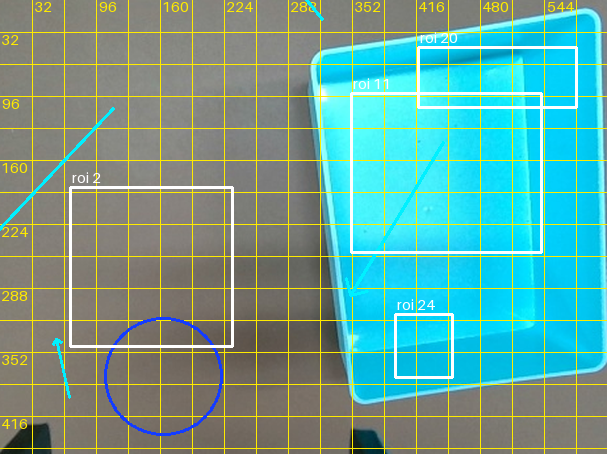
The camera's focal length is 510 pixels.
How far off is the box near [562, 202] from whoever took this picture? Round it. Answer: about 49 centimeters
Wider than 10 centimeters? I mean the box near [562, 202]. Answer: yep
